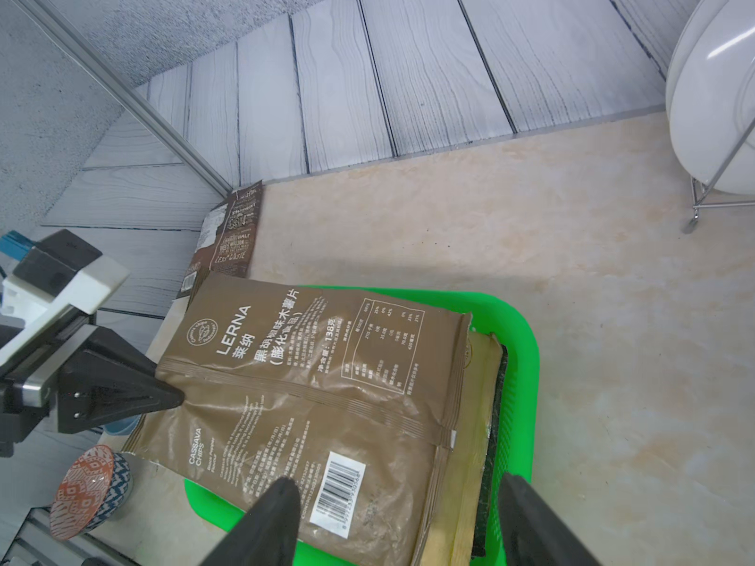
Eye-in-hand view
> Would cropping away the left half of the photo leave the part of the basket seen at (495, 317) in it?
yes
> Would the test x > width / 2 evaluate to true for the basket seen at (495, 317)?
yes
